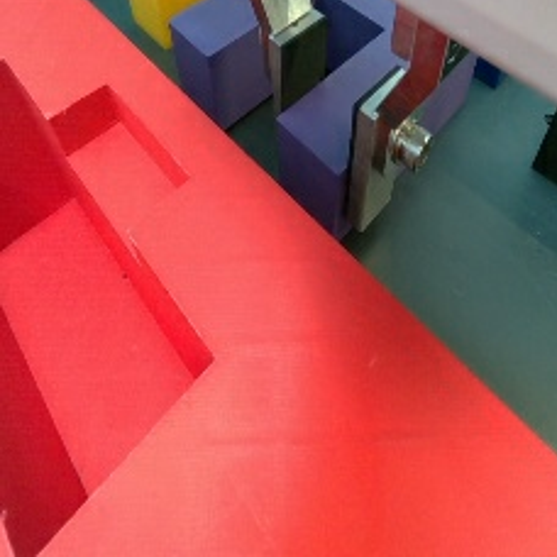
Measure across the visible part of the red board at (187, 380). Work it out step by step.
Real size ~ 8.2 cm
Opposite edges: (87, 485), (326, 237)
Apparent size = sqrt((326 - 87)**2 + (485 - 237)**2) = 344 px
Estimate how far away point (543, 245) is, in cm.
14.7
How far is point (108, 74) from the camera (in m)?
0.109
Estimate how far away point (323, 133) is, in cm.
13.5
